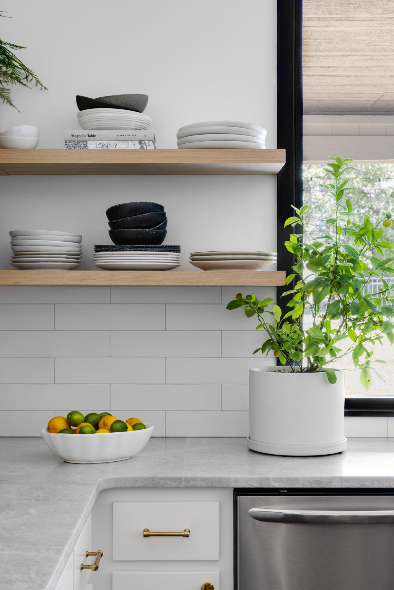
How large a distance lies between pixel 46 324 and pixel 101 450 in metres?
0.60

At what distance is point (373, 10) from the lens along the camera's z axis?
2023mm

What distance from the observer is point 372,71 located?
205cm

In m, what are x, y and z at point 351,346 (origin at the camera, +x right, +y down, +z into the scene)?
(0.50, 0.17, 1.74)

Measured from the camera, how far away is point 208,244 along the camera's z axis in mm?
1978

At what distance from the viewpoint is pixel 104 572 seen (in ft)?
4.72

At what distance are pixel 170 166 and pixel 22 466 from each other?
1.04 metres

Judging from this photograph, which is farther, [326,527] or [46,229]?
[46,229]

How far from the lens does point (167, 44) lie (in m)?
1.98

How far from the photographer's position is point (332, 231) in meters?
2.03

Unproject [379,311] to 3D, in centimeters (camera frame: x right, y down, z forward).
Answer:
(54, 5, 159)

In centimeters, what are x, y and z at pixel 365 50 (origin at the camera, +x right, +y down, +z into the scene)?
(64, -93, 204)

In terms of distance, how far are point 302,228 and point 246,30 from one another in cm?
76

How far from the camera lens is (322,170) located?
205 cm

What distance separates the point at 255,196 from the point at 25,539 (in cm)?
137

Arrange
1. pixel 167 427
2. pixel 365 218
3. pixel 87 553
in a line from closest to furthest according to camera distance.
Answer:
pixel 87 553 < pixel 365 218 < pixel 167 427

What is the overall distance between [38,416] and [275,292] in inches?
38.2

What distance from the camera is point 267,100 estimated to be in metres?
1.99

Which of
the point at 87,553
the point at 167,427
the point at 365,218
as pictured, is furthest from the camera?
the point at 167,427

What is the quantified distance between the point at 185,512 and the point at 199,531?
0.06m

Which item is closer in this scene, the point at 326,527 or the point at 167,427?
the point at 326,527

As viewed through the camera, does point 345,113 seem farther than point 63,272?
Yes

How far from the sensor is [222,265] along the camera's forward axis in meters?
1.70
